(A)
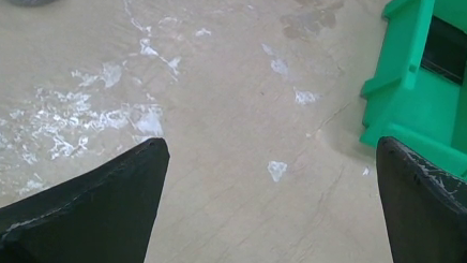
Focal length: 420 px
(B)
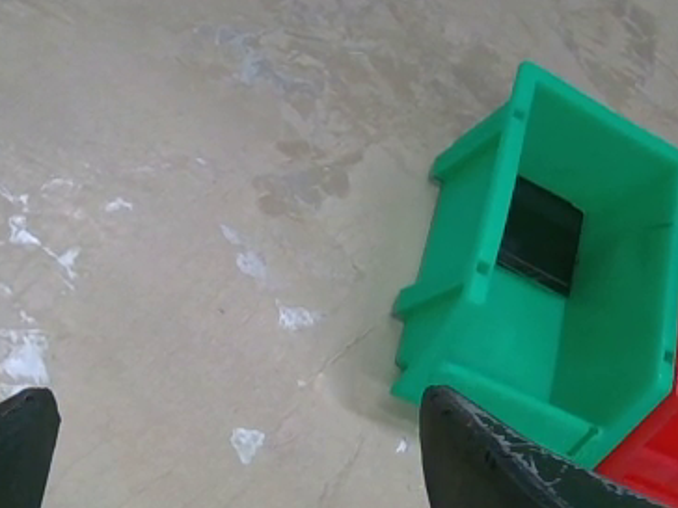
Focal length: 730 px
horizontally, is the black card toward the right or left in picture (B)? right
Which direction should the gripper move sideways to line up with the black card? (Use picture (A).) right
